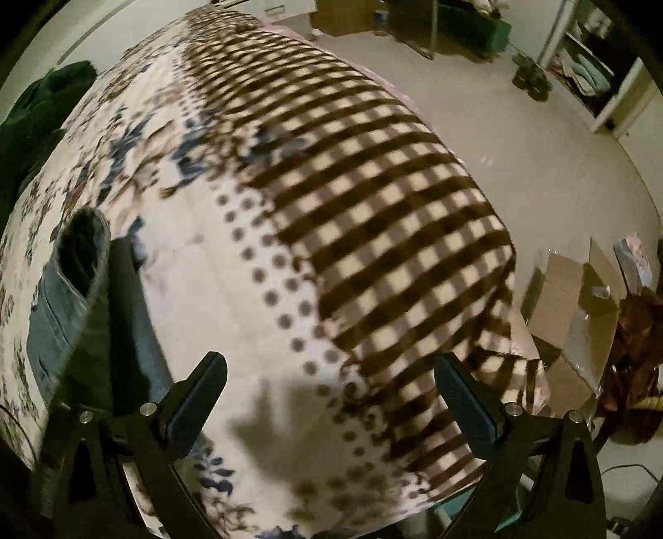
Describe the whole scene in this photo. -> A bed with a patterned cover of flowers, dots and brown checks fills much of the view, with folded denim and a dark green cloth lying on it. Beside it is a pale floor with a cardboard box, some shoes and an open storage space holding clothes. Two black gripper fingers reach in from the bottom.
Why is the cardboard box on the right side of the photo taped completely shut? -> It isn't shut; the cardboard box is open with its flaps up.
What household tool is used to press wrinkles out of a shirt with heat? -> A clothes iron
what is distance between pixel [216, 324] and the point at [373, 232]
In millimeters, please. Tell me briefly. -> The distance is about 155 mm.
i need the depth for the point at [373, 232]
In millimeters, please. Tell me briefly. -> Estimated at 202 mm.
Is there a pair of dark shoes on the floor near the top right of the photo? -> Yes, a dark pair of shoes sits on the floor there.
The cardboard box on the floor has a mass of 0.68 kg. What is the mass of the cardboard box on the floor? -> 0.68 kg
